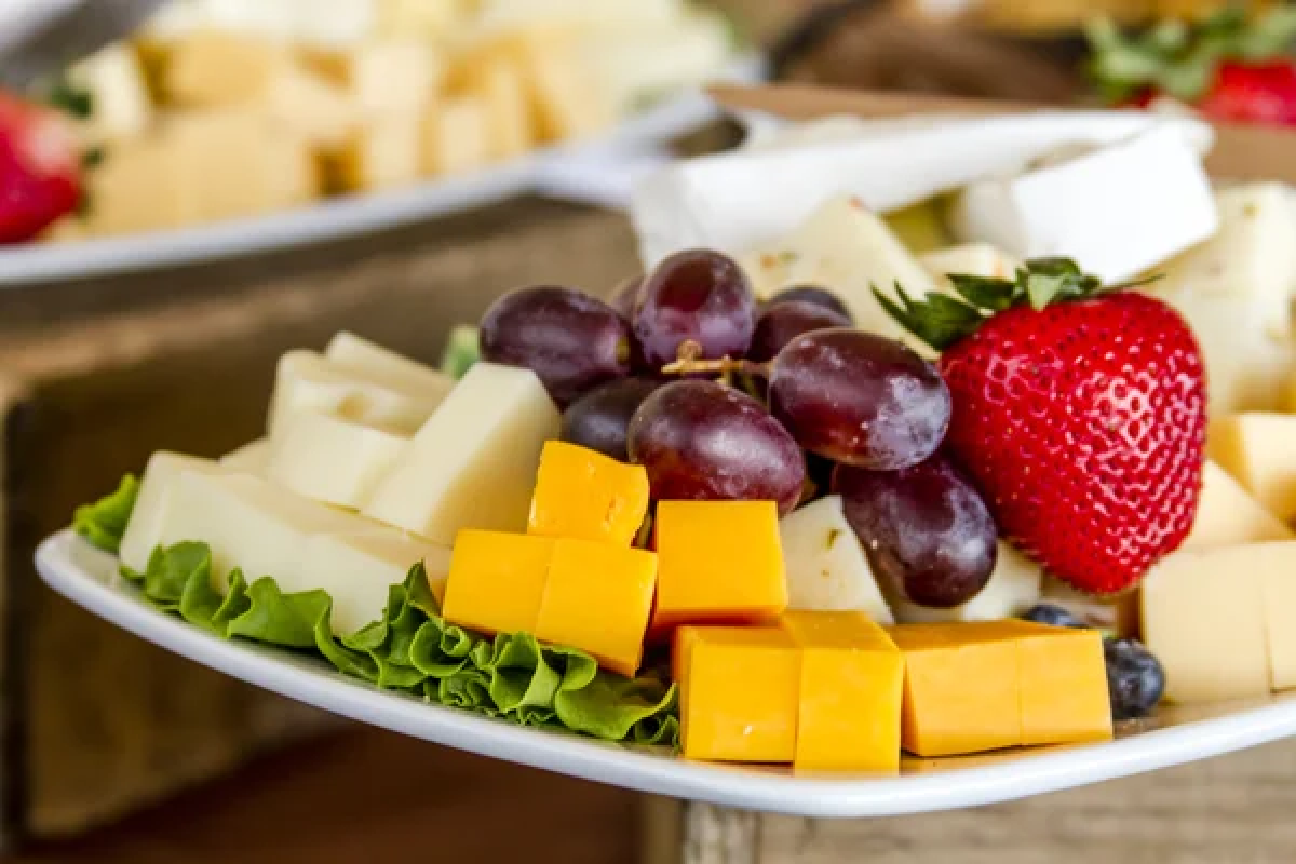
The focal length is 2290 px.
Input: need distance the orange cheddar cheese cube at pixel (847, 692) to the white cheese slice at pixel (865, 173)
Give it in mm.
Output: 136
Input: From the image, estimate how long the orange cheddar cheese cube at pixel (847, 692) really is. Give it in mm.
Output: 19
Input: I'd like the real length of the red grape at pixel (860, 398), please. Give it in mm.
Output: 24
